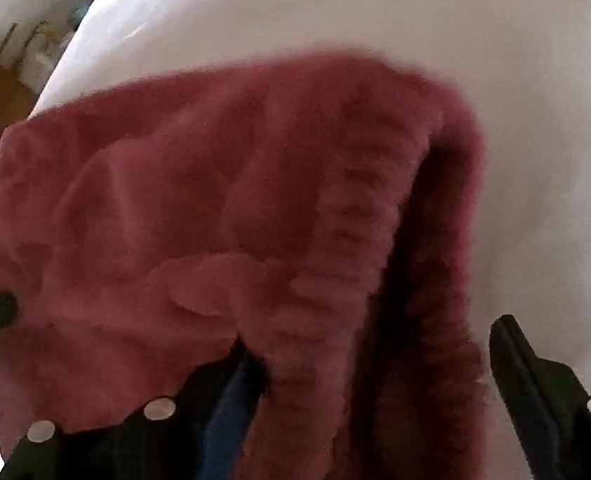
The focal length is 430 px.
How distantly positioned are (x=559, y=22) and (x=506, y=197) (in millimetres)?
106

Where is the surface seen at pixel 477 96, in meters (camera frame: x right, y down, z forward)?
(0.091, -0.073, 0.198)

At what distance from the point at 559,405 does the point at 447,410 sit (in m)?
0.038

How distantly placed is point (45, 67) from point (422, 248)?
8.241 feet

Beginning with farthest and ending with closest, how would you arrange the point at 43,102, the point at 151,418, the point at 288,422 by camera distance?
the point at 43,102 > the point at 288,422 > the point at 151,418

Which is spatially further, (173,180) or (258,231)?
(173,180)

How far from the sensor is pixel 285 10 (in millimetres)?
537

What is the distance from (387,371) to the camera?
0.385 ft

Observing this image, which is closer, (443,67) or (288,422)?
(288,422)

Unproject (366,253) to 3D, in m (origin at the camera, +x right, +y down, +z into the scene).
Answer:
(0.017, 0.003, 0.102)

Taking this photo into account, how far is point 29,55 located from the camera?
190.9 cm

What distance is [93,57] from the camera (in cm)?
83.1

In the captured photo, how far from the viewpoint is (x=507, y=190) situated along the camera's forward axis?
18.1cm

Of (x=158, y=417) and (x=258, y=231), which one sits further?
(x=258, y=231)

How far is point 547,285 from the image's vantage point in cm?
16.2

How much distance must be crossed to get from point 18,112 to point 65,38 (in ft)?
2.741

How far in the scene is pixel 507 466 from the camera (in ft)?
0.498

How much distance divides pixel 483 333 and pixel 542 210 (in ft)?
0.201

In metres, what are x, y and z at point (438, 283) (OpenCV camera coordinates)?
(0.038, 0.012, 0.111)

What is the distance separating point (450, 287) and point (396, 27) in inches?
7.46

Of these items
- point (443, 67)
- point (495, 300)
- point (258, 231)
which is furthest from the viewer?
point (443, 67)

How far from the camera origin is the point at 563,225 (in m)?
0.163

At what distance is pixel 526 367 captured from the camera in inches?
3.24
